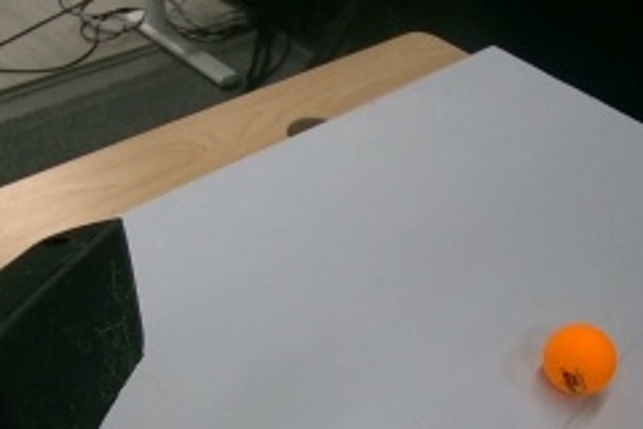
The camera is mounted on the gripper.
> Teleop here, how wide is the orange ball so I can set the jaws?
3.7 centimeters.
